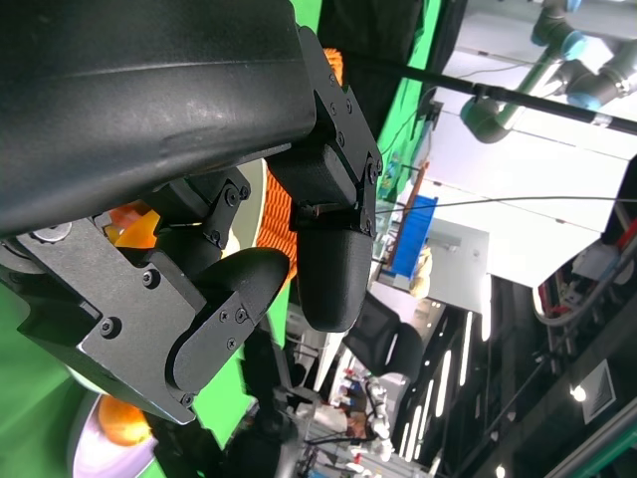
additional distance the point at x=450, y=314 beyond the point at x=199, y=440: 5.61 metres
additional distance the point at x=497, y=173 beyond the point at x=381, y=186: 1.01 metres
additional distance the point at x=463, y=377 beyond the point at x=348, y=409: 2.54 metres
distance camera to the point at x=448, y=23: 1.06 metres
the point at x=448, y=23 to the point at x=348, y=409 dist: 2.68 metres
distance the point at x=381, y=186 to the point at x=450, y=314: 5.22 metres
